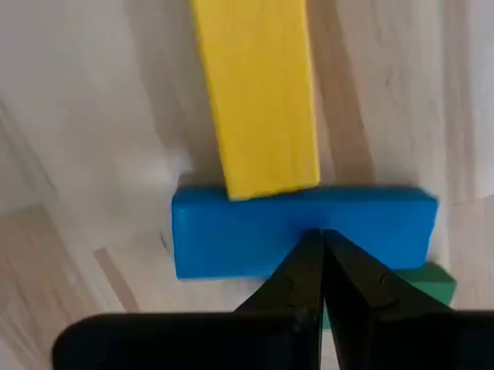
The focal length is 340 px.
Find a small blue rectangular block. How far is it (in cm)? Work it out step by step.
Position in the image: (236, 231)
Opposite edges: (172, 232), (431, 232)
Apparent span = 431 − 172 = 259 px
True span ≈ 9.4 cm
Distance from the camera = focal length × true span / apparent span = 340 × 9.4 / 259 = 12.3 cm
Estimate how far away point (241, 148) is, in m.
0.103
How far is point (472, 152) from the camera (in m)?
0.134
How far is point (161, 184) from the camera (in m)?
0.114
